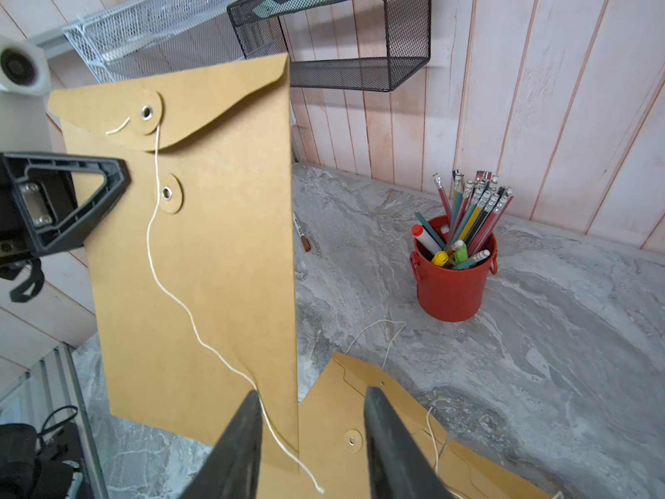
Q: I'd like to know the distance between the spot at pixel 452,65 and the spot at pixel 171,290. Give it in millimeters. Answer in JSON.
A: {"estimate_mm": 532}
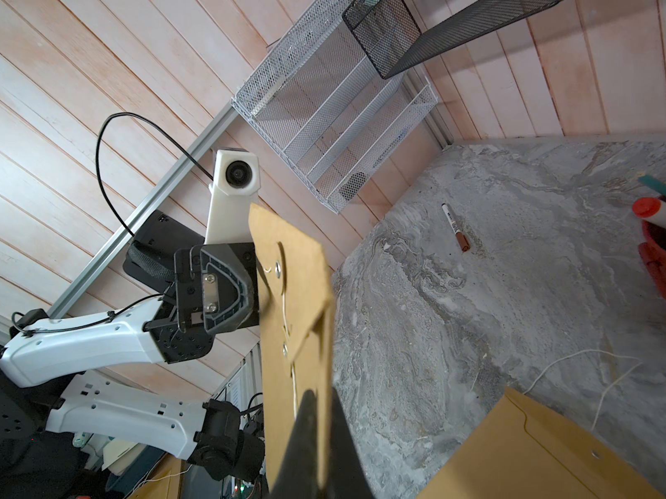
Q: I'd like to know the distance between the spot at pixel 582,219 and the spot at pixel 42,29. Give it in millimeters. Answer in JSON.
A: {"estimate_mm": 934}
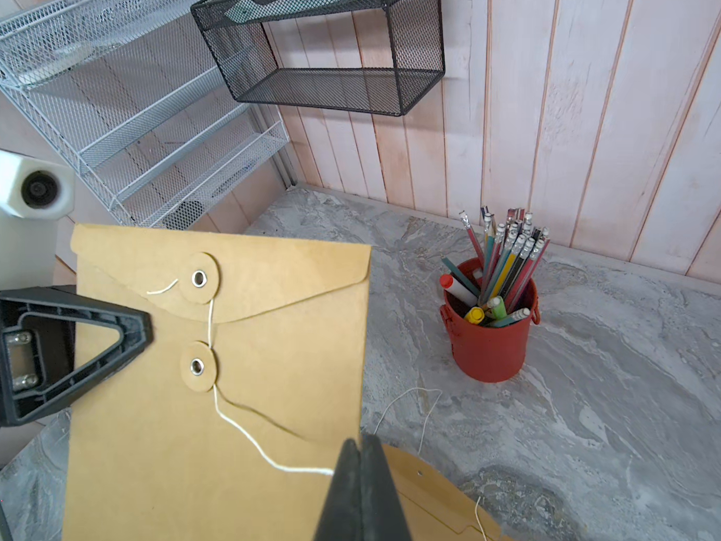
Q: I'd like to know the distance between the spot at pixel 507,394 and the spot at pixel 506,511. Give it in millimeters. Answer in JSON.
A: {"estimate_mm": 116}
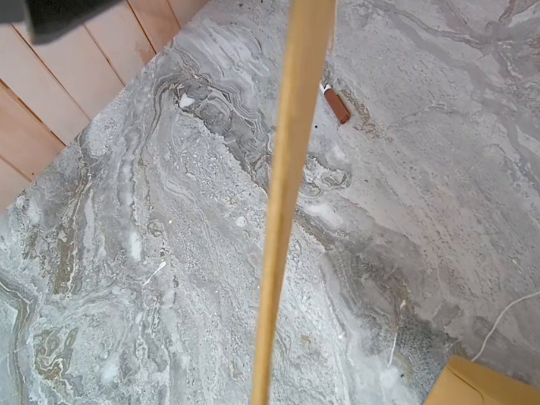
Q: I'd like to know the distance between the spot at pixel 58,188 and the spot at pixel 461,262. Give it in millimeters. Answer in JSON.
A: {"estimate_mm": 440}
